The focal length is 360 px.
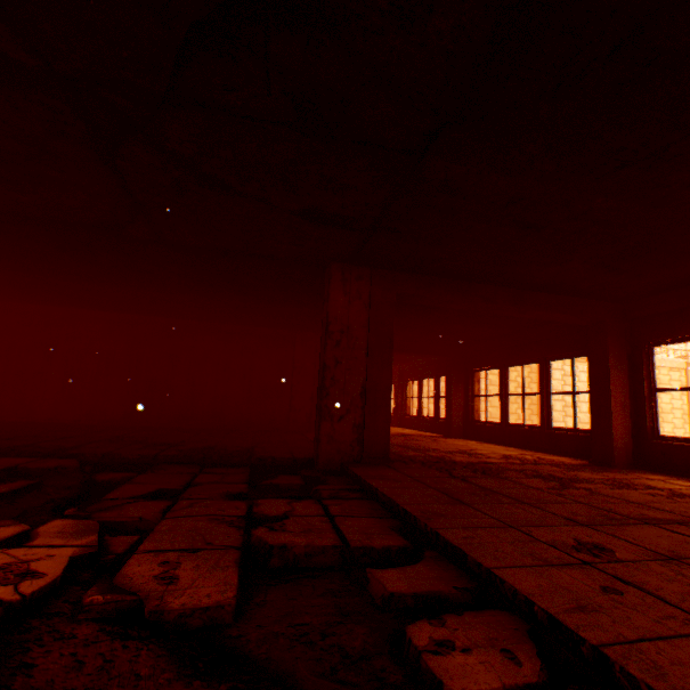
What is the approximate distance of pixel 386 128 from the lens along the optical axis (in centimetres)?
261

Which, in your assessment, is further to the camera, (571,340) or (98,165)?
(571,340)

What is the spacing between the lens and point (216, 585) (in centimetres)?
152

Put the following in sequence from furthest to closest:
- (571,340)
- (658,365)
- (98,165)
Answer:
(658,365) > (571,340) > (98,165)

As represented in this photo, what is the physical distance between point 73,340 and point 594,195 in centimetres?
1021

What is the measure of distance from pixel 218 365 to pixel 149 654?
855 cm

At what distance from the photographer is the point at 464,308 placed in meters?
5.74

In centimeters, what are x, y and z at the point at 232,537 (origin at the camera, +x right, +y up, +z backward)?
(-64, -110, -206)

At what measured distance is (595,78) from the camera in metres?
2.13

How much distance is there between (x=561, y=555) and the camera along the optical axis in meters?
1.83

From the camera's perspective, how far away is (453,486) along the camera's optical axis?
3448 millimetres

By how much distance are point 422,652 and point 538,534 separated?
1.36m

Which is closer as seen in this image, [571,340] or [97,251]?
[97,251]

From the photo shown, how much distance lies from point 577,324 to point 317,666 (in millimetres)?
6719

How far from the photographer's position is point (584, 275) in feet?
16.3

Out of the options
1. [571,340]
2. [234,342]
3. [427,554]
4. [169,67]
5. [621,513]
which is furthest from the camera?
[234,342]

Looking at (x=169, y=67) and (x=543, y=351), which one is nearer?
(x=169, y=67)

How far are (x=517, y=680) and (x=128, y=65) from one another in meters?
3.38

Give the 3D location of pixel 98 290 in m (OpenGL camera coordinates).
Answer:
(-4.73, 1.05, -7.11)

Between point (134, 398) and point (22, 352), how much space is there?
2573 mm

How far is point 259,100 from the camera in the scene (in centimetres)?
249

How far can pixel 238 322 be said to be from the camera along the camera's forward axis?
30.2 ft

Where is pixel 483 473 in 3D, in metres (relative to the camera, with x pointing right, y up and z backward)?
(1.64, -1.53, -4.28)
